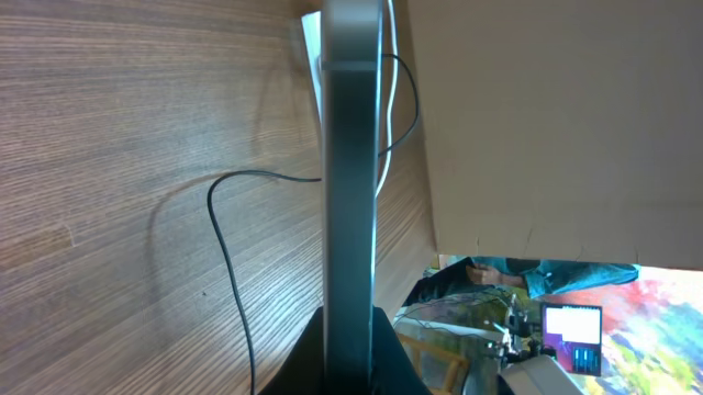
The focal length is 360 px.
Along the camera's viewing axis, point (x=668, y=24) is 24.0 inches out.
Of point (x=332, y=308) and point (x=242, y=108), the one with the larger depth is point (x=242, y=108).
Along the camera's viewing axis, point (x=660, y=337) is 83.3 inches out.
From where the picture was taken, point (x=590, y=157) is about 29.0 inches away.
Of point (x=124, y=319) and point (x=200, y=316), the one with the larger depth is point (x=200, y=316).
